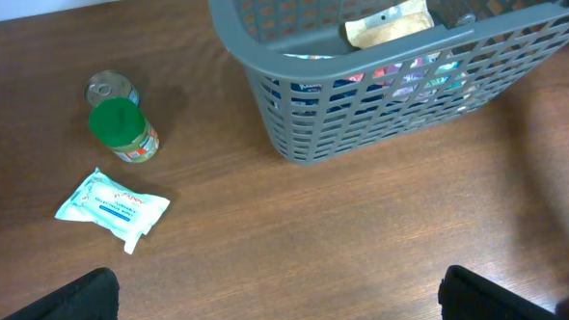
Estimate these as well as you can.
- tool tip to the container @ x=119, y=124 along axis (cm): 33.0
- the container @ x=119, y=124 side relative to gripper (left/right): left
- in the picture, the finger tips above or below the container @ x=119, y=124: below
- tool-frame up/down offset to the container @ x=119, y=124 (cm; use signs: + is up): -5.2
